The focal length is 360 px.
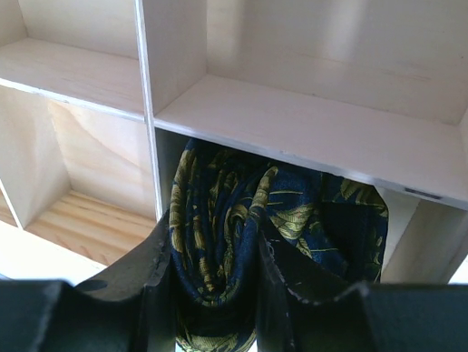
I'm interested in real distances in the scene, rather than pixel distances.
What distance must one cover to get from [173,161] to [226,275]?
0.061m

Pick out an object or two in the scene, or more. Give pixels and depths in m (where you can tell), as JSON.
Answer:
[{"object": "navy tie", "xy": [220, 230]}, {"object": "tray", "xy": [311, 130], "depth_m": 0.125}]

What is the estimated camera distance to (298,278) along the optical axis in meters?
0.082

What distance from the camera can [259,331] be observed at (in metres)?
0.111

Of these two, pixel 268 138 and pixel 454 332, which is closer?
pixel 454 332

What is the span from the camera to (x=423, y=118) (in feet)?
0.445

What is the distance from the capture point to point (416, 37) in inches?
4.83

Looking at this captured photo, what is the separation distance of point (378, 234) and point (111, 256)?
5.95 inches

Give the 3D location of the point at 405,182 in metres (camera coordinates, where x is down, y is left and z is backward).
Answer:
(0.002, -0.050, -0.104)

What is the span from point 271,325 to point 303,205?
6.1 centimetres

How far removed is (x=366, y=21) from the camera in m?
0.126

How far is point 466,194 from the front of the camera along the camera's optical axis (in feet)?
0.333

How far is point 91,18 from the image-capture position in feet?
0.553

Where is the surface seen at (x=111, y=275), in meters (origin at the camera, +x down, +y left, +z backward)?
(0.023, 0.029, -0.083)

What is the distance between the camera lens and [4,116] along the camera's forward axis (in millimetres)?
189

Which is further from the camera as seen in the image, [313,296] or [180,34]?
[180,34]

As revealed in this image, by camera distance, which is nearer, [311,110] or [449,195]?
[449,195]

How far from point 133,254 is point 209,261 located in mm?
22
